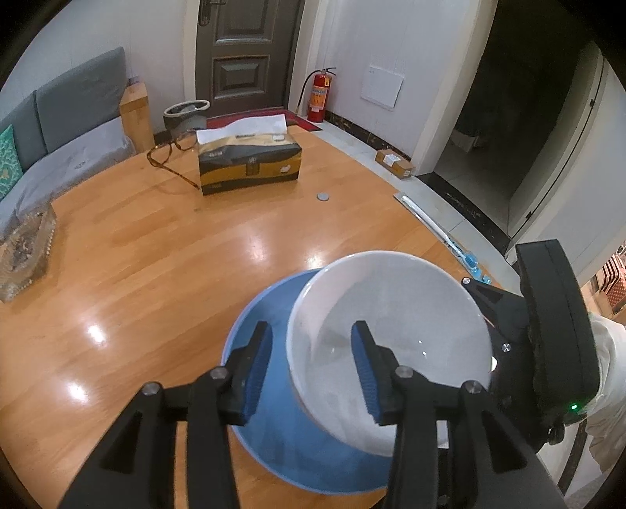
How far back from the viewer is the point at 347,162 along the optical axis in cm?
45.2

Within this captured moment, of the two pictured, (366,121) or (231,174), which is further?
(366,121)

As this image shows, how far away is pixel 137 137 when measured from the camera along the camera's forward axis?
637mm

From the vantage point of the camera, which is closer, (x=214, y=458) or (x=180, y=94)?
(x=214, y=458)

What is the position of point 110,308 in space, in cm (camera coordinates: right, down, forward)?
(-23.1, 5.0, 19.9)

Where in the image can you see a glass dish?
[27,246]

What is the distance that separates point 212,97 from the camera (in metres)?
1.43

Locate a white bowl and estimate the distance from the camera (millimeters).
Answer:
(391, 313), 154 millimeters

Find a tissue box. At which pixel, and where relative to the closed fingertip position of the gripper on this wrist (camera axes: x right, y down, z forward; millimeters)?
(250, 165), offset (-88, -178, 184)

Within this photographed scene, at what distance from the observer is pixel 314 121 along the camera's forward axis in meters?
1.76

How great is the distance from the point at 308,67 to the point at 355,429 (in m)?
2.17

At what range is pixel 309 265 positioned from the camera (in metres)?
0.28

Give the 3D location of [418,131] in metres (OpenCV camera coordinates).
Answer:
(0.684, -0.860, 1.268)

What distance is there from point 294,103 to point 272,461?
2.31 meters

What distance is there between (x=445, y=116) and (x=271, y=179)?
1379mm

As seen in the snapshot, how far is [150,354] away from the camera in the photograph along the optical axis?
184mm

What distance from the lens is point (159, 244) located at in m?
0.26

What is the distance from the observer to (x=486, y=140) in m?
2.14

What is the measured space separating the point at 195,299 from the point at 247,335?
86 millimetres

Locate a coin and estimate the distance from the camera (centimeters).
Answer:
(322, 195), 36.5 centimeters

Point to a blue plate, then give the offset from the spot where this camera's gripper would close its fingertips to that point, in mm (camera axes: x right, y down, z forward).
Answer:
[266,313], offset (-40, 8, 75)

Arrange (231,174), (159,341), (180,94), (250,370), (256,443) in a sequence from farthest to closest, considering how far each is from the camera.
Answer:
1. (180,94)
2. (231,174)
3. (159,341)
4. (256,443)
5. (250,370)
